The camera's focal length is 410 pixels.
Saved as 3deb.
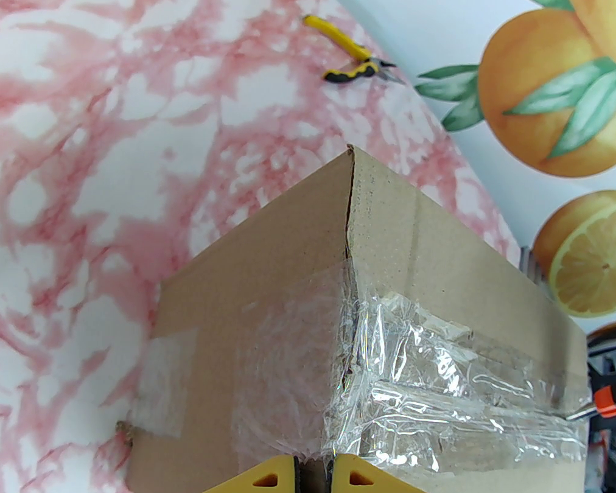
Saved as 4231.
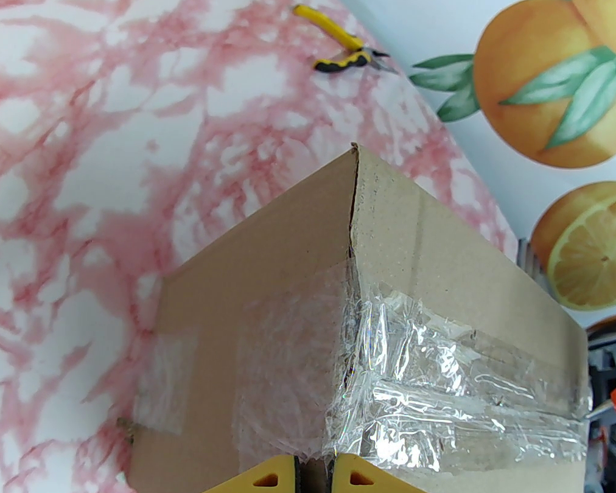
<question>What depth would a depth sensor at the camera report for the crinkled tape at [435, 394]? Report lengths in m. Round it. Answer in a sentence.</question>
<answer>The z-distance from the camera to the crinkled tape at [435, 394] is 0.12m.</answer>
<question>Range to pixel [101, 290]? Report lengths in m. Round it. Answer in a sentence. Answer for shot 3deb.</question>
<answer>The camera is separated from pixel [101, 290] by 0.21m.</answer>
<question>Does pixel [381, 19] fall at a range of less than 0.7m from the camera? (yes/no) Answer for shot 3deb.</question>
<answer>Yes.</answer>
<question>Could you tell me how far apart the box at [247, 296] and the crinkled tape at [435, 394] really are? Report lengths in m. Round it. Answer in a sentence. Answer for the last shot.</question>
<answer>Between the box at [247, 296] and the crinkled tape at [435, 394], the distance is 0.07m.</answer>
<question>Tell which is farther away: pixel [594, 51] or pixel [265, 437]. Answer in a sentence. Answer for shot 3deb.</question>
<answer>For pixel [594, 51] versus pixel [265, 437], the deeper object is pixel [594, 51].</answer>
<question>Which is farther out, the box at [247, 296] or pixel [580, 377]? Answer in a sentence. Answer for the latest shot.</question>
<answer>Checking the box at [247, 296] against pixel [580, 377], the farther from the camera turns out to be pixel [580, 377].</answer>
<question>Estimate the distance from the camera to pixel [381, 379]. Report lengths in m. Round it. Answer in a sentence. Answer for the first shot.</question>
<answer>The depth at pixel [381, 379] is 0.10m.</answer>
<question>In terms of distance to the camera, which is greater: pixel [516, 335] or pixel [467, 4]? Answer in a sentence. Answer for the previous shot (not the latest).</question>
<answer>From the camera's viewpoint, the farther of pixel [516, 335] and pixel [467, 4] is pixel [467, 4].</answer>
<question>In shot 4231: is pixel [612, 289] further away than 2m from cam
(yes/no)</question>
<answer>No.</answer>
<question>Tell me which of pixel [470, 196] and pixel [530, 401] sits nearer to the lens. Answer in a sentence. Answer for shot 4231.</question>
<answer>Measured from the camera, the closer of pixel [470, 196] and pixel [530, 401] is pixel [530, 401].</answer>
